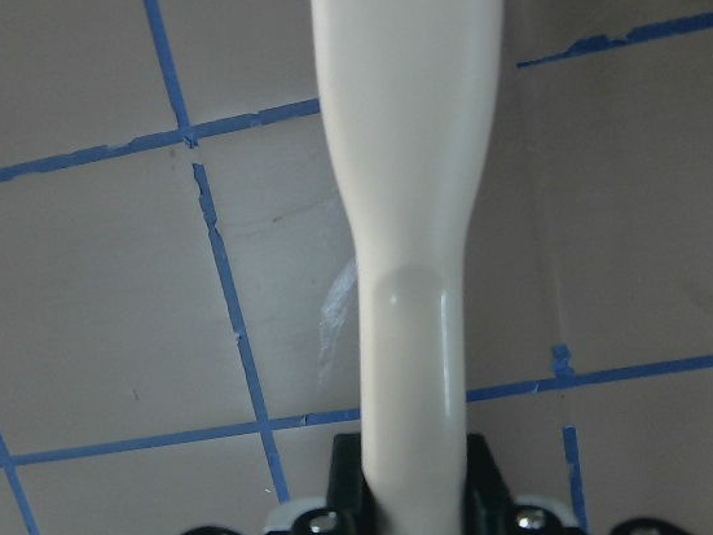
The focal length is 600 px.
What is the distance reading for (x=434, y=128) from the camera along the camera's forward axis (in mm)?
126

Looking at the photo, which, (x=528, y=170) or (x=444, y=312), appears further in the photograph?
(x=528, y=170)

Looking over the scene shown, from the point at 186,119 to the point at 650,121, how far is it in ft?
1.062

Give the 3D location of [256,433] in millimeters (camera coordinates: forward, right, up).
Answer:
(502, -83, -138)

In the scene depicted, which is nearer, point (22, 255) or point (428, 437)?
point (428, 437)

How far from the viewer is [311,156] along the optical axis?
1.424ft

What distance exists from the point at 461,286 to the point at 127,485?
0.490 m

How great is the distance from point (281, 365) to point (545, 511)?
381mm

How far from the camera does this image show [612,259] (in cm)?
43.0

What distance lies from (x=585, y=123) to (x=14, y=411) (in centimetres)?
51.6

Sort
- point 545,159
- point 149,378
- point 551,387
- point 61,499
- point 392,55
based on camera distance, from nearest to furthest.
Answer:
point 392,55 → point 545,159 → point 551,387 → point 149,378 → point 61,499

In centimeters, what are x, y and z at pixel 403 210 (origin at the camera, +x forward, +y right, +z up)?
(12.9, 1.0, 1.2)

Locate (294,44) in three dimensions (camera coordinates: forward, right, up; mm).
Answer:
(414, -43, 154)

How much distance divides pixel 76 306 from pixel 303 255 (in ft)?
0.631

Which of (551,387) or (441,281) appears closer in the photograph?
(441,281)

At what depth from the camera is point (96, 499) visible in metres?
0.539

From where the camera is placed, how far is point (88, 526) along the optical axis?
548 mm

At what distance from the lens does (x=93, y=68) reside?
17.04 inches

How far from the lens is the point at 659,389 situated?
1.488 feet

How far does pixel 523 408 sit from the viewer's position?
47.0cm

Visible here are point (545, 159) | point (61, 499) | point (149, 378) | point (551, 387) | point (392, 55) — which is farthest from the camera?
point (61, 499)

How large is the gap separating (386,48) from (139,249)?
389mm

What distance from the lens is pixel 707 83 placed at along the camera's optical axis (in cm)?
39.2
